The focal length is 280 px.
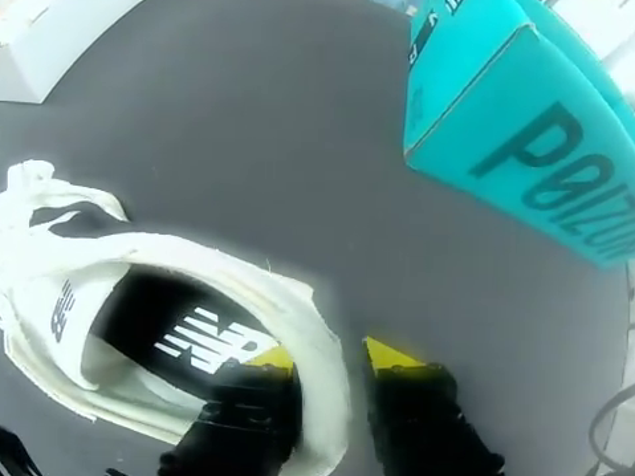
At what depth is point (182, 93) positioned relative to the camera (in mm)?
204

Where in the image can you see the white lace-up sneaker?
[149,316]

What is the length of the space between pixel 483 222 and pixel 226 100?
0.255 m

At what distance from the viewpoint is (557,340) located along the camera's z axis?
0.213m

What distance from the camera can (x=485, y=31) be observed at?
112mm

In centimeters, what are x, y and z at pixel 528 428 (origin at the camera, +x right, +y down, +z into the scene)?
(21.8, 20.5, 17.9)

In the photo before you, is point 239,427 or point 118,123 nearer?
point 239,427

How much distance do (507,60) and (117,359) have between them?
0.899 feet

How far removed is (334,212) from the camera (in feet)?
0.658

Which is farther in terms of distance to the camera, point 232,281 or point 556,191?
point 556,191

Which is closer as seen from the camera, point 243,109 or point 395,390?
point 395,390

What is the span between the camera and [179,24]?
230mm

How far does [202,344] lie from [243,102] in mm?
188

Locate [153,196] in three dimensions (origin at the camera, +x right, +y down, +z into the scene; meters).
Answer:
(-0.120, -0.030, 0.177)

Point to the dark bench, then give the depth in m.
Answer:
[215,90], 0.211 m

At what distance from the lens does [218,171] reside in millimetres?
192

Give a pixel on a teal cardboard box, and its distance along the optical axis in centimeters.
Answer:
(519, 142), 15.1 centimeters

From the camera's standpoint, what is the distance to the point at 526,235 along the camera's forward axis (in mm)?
237

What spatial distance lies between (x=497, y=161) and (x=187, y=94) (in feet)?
0.866

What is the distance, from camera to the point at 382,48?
27.2cm
